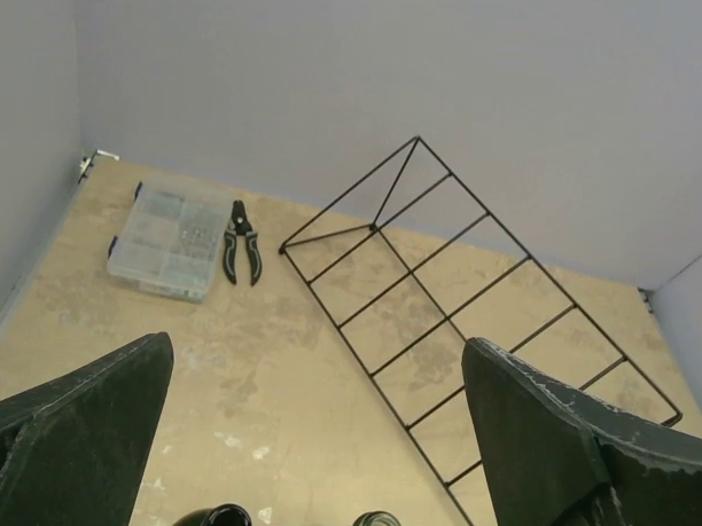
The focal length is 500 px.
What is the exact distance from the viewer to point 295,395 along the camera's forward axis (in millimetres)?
655

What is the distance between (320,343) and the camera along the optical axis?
0.721 metres

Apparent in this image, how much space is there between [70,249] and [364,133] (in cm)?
47.5

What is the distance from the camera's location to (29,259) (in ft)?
2.137

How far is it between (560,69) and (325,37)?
13.78 inches

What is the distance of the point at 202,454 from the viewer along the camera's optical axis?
0.570 m

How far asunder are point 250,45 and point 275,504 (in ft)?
1.991

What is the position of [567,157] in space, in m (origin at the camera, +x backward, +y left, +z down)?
(-0.847, -0.368, -0.180)

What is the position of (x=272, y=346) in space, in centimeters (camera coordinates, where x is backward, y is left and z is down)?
(-69.1, 11.0, 11.7)

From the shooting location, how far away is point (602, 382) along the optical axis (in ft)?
2.882

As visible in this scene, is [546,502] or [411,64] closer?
[546,502]

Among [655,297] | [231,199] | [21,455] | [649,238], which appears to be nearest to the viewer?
[21,455]

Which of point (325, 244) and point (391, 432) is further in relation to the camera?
point (325, 244)

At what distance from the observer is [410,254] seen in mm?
909

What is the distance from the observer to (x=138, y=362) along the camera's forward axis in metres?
0.120

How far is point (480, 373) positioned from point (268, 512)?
1.676 ft

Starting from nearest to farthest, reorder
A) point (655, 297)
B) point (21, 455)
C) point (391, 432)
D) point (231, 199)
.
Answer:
point (21, 455) → point (391, 432) → point (231, 199) → point (655, 297)

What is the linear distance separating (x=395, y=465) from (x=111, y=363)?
0.594 metres

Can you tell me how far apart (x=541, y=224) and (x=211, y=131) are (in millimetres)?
632

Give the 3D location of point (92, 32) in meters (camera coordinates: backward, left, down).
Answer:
(-0.682, 0.365, -0.325)

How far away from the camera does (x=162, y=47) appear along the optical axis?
2.297 ft

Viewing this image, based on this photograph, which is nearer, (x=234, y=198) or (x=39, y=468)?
(x=39, y=468)

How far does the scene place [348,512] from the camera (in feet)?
1.917
